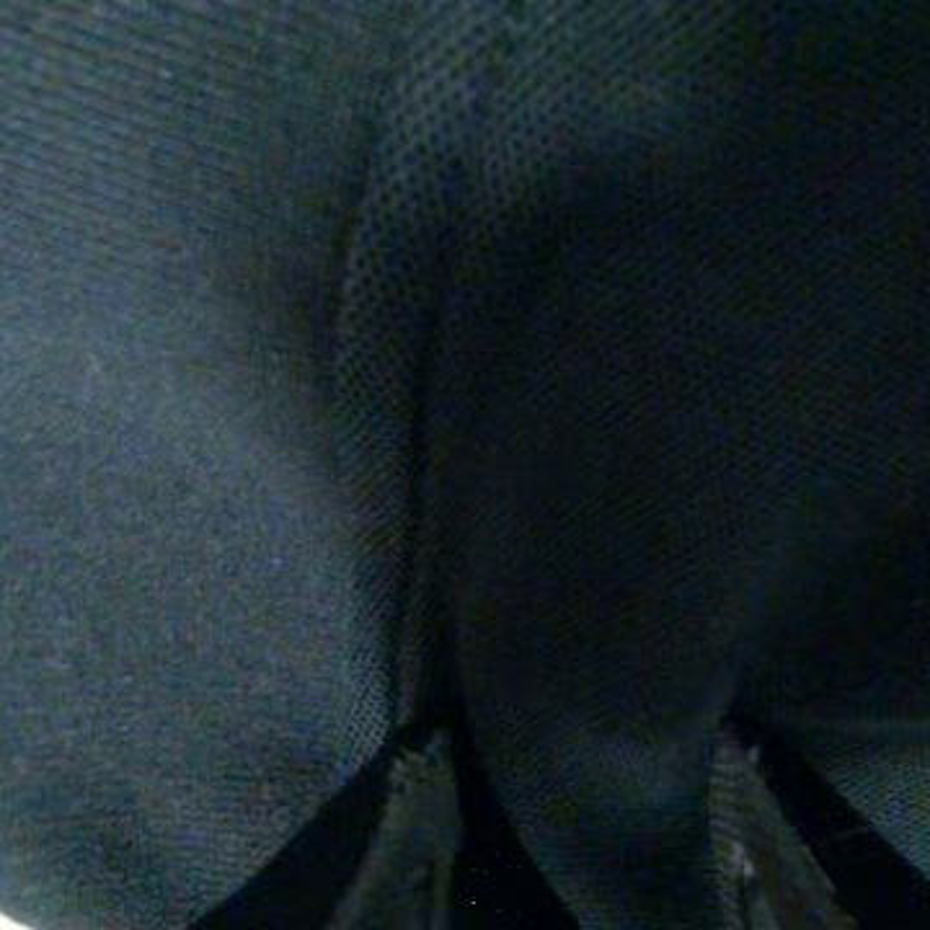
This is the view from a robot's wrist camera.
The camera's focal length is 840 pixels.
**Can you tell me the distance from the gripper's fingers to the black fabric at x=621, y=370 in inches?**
1.8 inches

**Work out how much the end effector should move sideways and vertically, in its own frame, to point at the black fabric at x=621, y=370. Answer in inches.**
right 0.2 inches / up 1.7 inches

